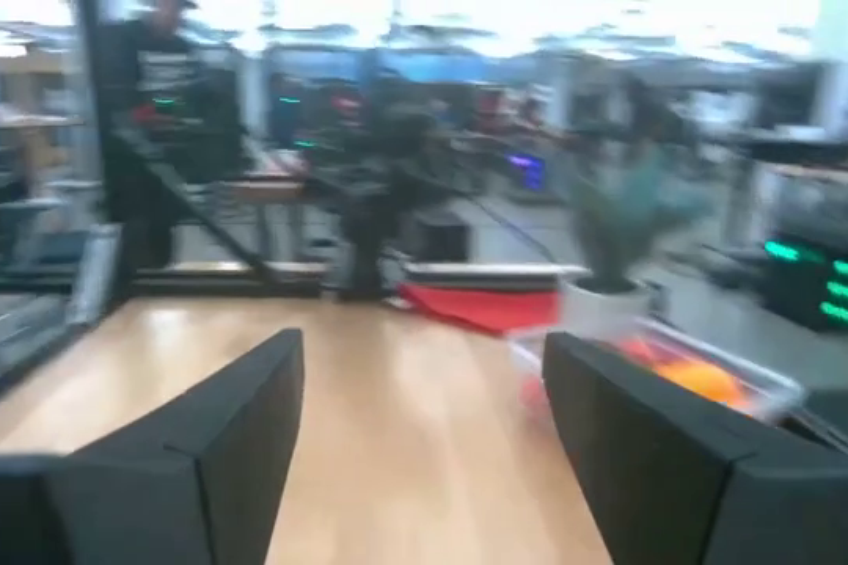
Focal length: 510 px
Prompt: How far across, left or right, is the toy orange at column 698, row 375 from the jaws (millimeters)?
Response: Probably 230 mm to the right.

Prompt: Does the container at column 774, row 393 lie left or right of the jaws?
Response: I'd say right.

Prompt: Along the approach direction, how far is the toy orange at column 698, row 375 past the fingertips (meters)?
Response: 0.230 m.

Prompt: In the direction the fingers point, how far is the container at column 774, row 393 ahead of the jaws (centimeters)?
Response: Roughly 23.6 cm.

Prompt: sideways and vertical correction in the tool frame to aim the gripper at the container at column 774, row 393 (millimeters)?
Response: It's 298 mm to the right and 165 mm down.

